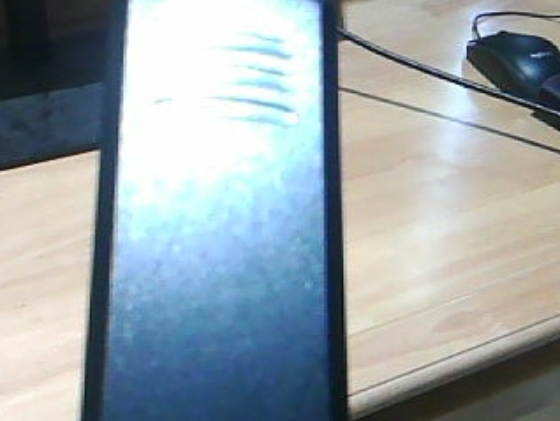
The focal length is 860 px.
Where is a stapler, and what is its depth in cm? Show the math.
Position in the image: (215, 251)
Opposite edges: (87, 363), (344, 363)
Apparent size = 344 − 87 = 257 px
Physical size ≈ 3.0 cm
Distance = focal length × physical size ÷ apparent size = 860 × 3.0 ÷ 257 = 10.0 cm
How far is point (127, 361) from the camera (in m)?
0.101
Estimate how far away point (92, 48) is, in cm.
79.4
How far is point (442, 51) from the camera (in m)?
0.828
